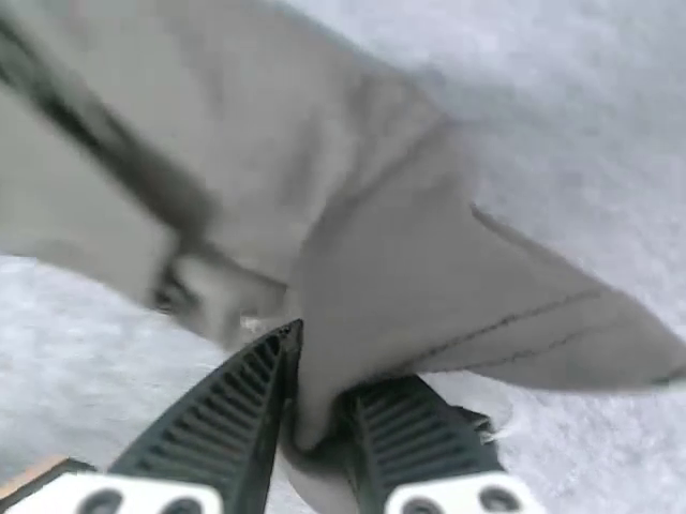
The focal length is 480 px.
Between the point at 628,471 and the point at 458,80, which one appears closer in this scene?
the point at 458,80

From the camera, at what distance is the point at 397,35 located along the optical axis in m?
0.193

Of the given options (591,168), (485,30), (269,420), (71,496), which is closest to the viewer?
(71,496)

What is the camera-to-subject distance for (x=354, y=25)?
191 mm

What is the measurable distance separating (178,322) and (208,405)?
150 mm

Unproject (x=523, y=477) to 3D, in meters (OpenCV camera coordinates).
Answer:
(0.098, 0.127, 0.280)

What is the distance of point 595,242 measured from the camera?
23.0cm

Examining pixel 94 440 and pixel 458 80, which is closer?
pixel 458 80

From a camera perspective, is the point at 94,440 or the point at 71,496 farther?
the point at 94,440

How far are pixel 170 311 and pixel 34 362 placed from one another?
0.077 m

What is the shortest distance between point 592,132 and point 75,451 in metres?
0.303

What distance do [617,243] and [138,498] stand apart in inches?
8.96

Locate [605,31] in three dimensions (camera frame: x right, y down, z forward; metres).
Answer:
(0.102, -0.092, 0.196)

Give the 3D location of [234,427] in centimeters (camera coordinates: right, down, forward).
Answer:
(-2.2, 3.2, 9.1)

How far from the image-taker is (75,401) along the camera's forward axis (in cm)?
24.9

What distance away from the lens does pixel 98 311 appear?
232mm

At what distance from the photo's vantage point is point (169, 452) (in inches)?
3.29

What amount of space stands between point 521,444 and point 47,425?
256 mm

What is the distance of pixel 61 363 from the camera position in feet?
0.792

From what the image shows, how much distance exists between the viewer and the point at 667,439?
27.3 centimetres

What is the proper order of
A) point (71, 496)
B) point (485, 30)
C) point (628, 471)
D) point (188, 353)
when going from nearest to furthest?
1. point (71, 496)
2. point (485, 30)
3. point (188, 353)
4. point (628, 471)

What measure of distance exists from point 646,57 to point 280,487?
28.0 cm

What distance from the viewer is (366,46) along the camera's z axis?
0.194m
